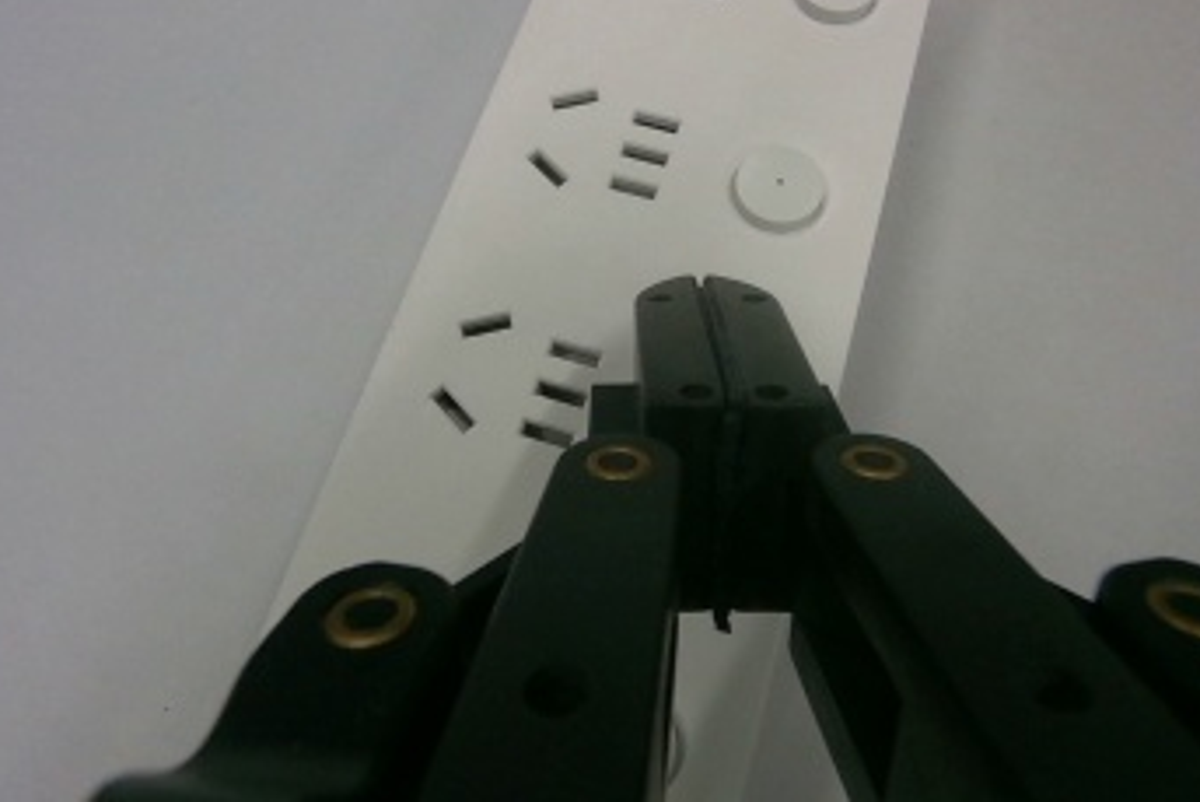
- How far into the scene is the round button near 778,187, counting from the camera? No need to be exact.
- 0.12 meters
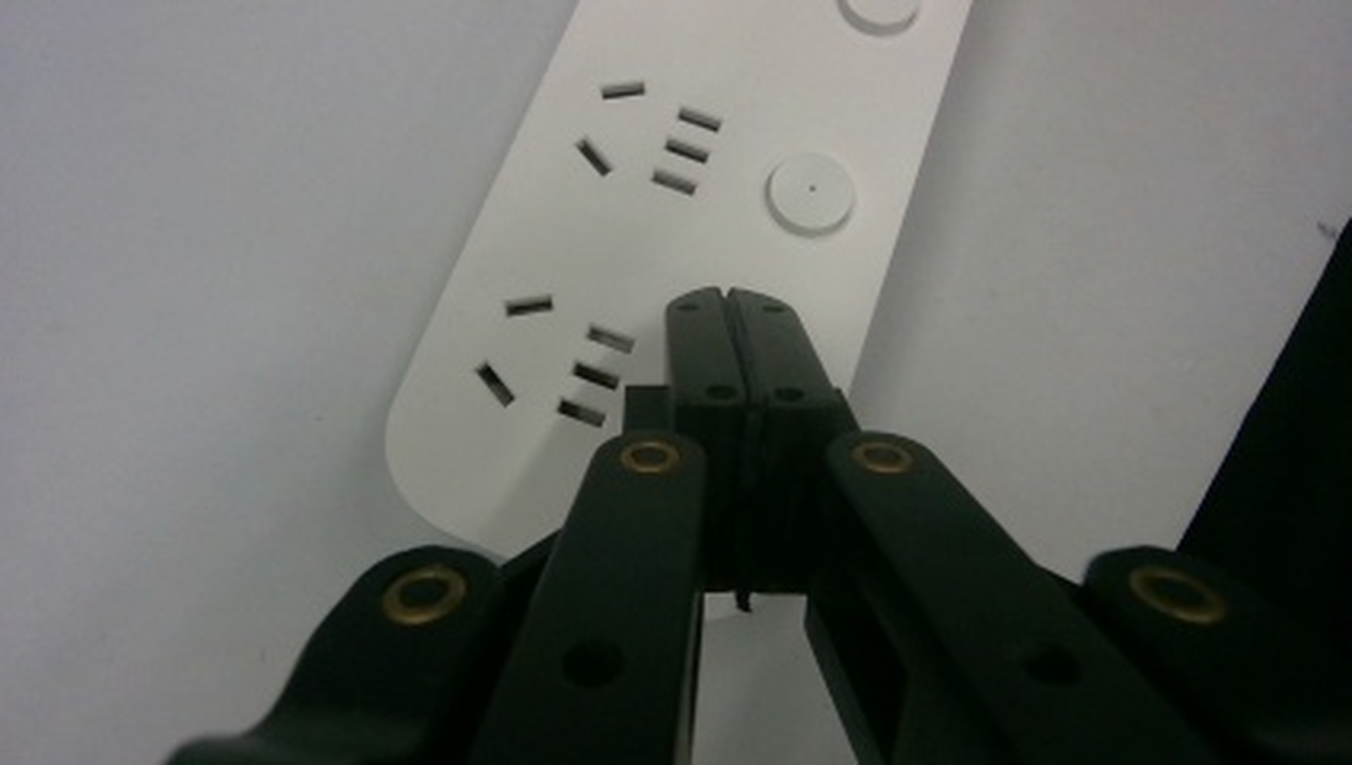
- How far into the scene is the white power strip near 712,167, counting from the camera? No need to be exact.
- 0.12 meters
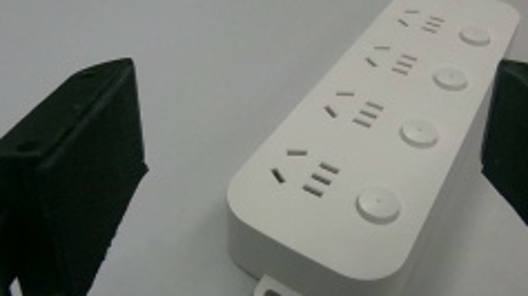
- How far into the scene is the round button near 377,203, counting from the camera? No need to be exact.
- 0.17 meters
